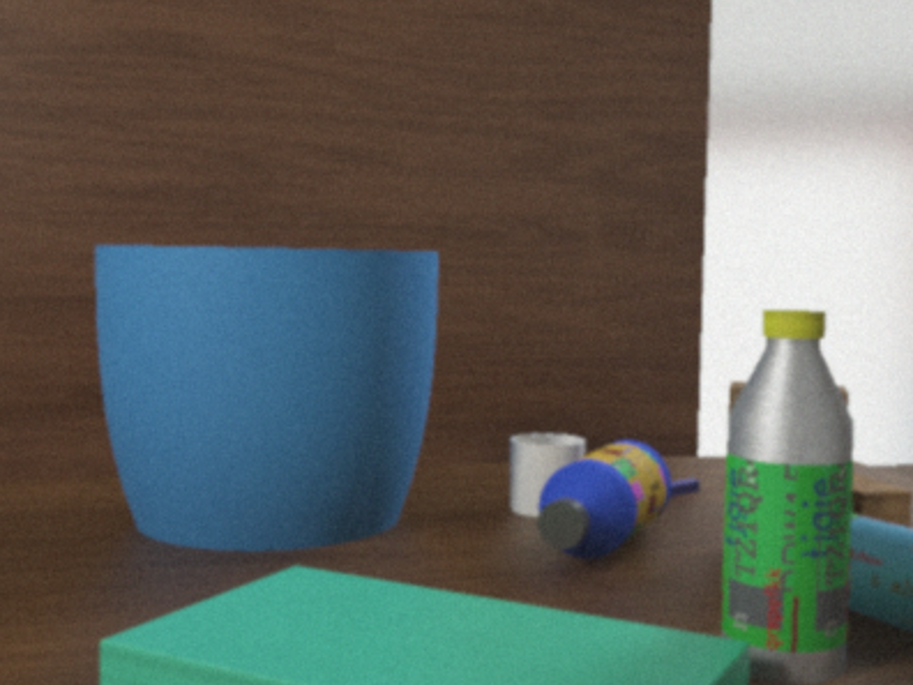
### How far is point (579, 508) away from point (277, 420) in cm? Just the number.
20

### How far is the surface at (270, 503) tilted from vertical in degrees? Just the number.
15

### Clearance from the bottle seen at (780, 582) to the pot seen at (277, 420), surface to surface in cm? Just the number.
27

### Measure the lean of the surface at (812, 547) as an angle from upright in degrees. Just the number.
0

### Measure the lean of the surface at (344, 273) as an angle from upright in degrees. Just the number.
0

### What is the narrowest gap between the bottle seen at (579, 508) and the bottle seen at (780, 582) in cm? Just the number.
14

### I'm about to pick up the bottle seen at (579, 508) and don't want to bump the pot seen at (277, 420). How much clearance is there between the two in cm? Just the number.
10

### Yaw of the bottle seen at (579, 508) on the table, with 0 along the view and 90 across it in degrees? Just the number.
25

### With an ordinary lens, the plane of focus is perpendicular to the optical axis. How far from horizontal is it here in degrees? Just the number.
86

